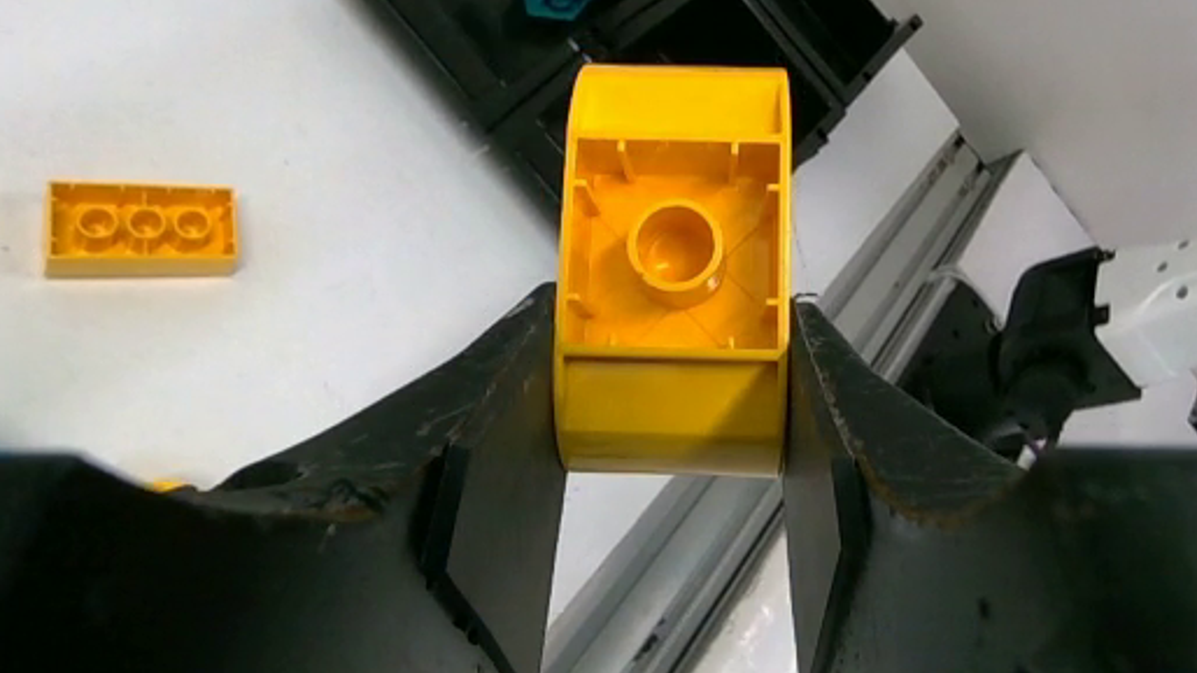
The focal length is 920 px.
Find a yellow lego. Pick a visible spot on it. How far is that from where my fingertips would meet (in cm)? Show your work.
Where the fingertips would meet: pixel (675, 313), depth ≈ 14.9 cm
Yellow lego: pixel (103, 227), depth ≈ 34.9 cm
Ahead = object depth - fingertip depth = 34.9 - 14.9 = 20.0 cm
Right of the fingertips ≈ -22.9 cm
Down from the fingertips ≈ -1.0 cm
Distance = √(ahead² + right² + down²) = √(20.0² + (-22.9)² + (-1.0)²) = 30.4 cm
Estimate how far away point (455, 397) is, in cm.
9.3
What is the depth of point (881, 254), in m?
0.672
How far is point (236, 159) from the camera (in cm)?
40.3
